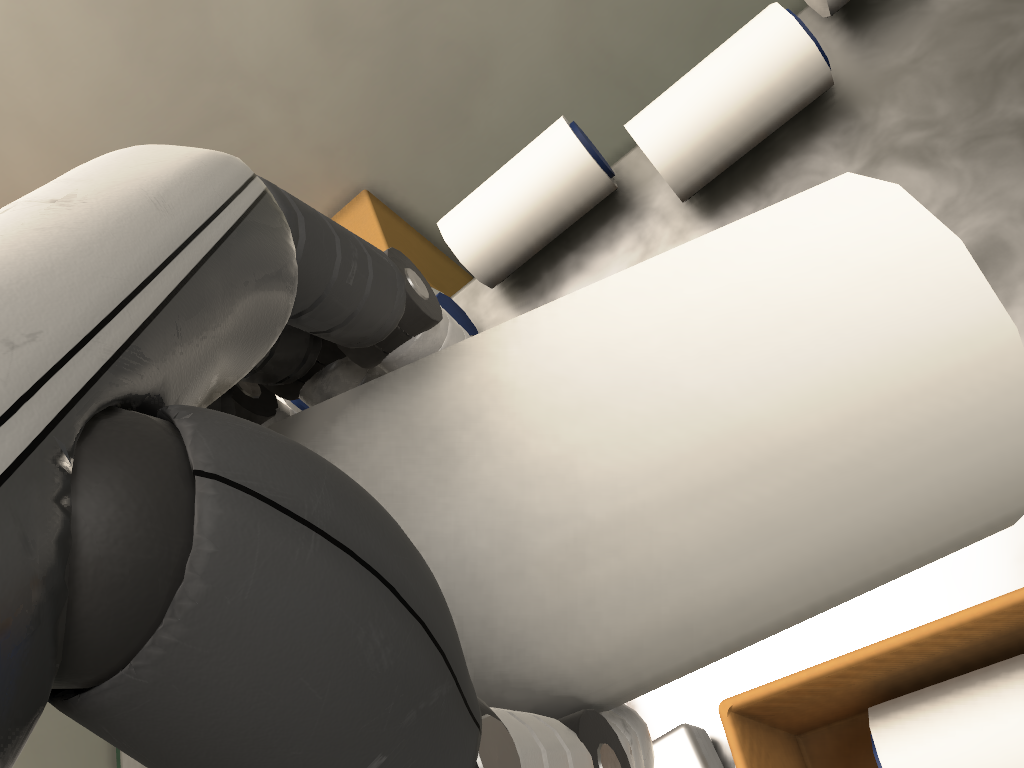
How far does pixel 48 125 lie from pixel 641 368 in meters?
1.803

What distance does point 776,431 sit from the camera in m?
0.171

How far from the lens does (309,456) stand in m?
0.115

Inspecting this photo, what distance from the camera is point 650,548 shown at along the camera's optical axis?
171 mm

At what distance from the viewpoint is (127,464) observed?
0.098m

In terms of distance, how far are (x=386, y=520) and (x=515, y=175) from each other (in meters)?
0.784

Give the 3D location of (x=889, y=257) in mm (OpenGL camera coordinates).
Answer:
(74, 25, -180)

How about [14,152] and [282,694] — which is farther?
[14,152]

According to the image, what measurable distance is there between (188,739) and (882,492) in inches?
5.13

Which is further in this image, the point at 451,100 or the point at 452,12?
the point at 451,100

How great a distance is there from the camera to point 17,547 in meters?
0.083

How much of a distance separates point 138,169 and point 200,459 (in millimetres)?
60

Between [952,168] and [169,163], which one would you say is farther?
[952,168]

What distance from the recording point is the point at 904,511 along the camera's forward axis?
17.9 centimetres

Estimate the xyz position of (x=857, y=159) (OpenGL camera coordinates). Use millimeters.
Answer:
(288, 187, -764)

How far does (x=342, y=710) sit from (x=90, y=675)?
0.092 feet

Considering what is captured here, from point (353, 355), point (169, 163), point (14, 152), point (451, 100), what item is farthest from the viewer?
point (451, 100)

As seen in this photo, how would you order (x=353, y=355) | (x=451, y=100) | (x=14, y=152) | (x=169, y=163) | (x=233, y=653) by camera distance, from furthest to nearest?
(x=451, y=100)
(x=14, y=152)
(x=353, y=355)
(x=169, y=163)
(x=233, y=653)

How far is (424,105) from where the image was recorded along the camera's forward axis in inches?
74.73

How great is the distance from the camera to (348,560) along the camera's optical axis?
0.357ft

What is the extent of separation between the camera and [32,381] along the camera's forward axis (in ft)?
0.307

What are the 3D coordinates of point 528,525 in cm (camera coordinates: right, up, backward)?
(0.3, -2.6, -17.0)

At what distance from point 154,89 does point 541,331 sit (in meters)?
1.730
